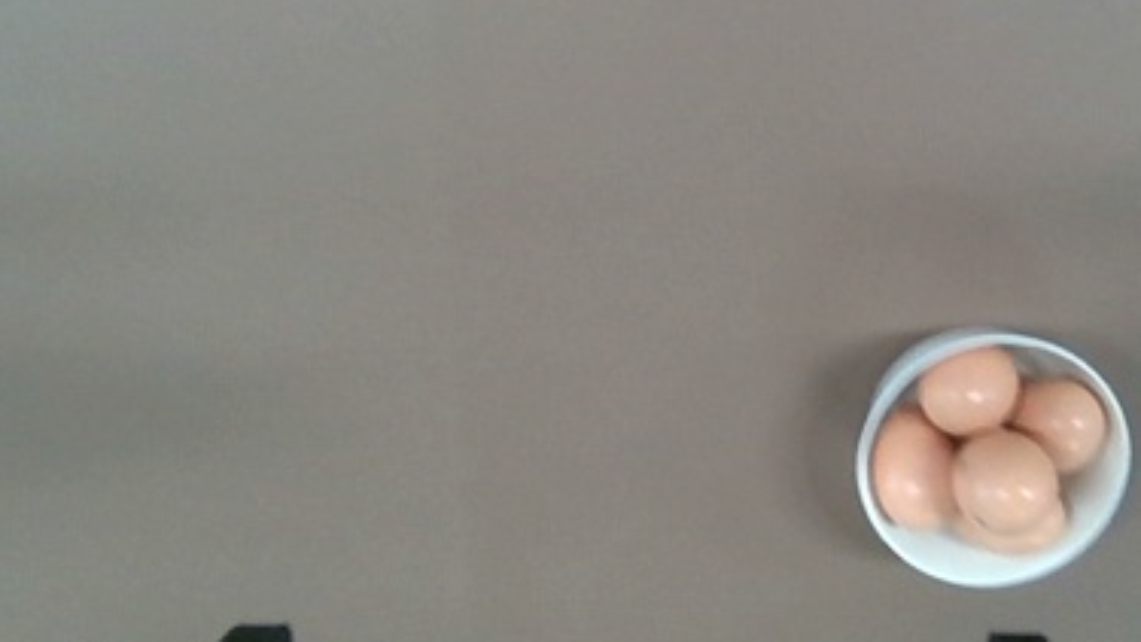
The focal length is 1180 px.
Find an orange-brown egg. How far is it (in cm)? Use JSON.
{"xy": [1063, 415], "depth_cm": 50.6}
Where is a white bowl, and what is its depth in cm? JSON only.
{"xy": [1096, 491], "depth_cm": 52.0}
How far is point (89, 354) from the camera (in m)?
0.536
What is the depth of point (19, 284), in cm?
52.7
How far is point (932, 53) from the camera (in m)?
0.511
